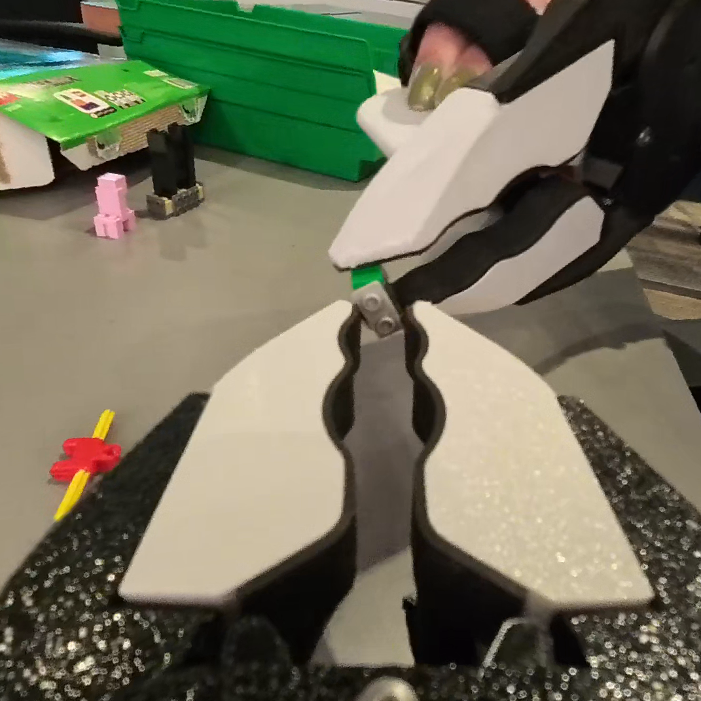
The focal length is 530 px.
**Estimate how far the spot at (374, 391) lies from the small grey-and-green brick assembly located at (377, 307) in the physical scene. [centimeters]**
13.9 centimeters

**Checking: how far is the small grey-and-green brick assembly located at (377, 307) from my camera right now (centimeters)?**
13.6 centimeters

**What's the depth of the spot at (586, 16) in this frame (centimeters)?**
12.6 centimeters

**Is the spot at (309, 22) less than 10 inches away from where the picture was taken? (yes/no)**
no

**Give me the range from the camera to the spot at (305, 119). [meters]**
0.519 meters

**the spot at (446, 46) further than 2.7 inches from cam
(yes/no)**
yes

